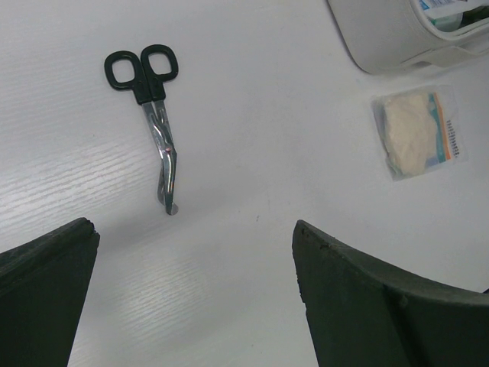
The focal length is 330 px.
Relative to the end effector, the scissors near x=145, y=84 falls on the left.
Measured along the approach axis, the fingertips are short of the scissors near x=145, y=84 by 16.4cm.
